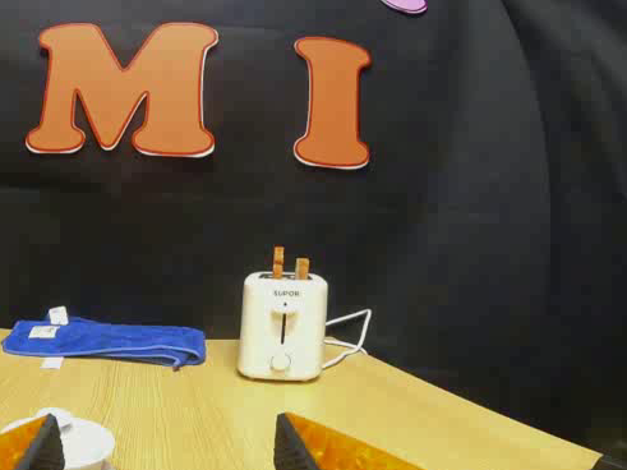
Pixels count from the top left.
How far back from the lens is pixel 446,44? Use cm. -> 92.9 cm
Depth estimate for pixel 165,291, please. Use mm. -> 776 mm
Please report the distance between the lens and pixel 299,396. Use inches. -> 21.1 in
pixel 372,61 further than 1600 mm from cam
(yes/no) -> No
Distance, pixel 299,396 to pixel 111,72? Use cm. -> 76.9 cm
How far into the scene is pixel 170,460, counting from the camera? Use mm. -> 308 mm
